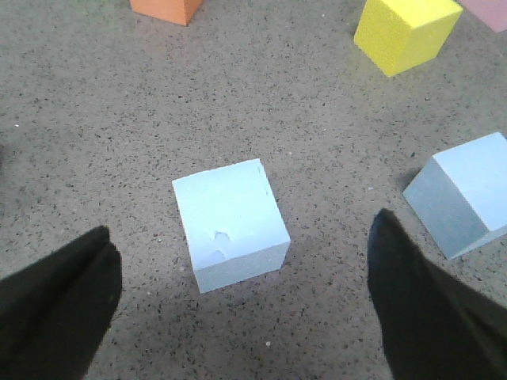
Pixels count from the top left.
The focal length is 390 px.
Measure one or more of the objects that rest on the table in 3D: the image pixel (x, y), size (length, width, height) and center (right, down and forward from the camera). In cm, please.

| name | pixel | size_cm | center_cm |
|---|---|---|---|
| light blue cube | [235, 230] | [6.2, 5.8, 5.9] | [-1.6, 2.7, 26.4] |

